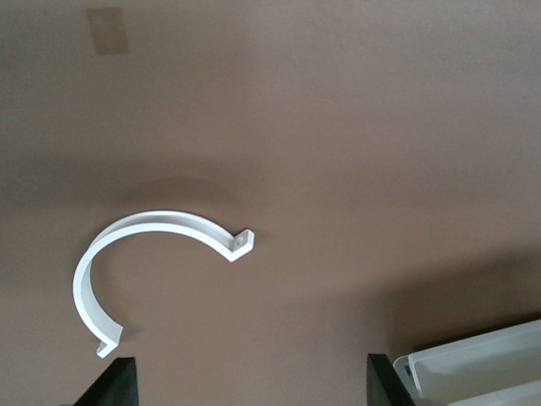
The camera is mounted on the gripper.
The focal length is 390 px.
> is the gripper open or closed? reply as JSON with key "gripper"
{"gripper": "open"}
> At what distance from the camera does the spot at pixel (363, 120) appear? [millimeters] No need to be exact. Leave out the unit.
318
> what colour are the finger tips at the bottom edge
The finger tips are black.
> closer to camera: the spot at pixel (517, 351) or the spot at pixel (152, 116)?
spot at pixel (152, 116)
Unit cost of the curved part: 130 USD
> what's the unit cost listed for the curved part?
The listed unit cost is 130 USD.
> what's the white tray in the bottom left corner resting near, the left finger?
The white tray is in the bottom right corner, not the bottom left, and it's next to the right finger.
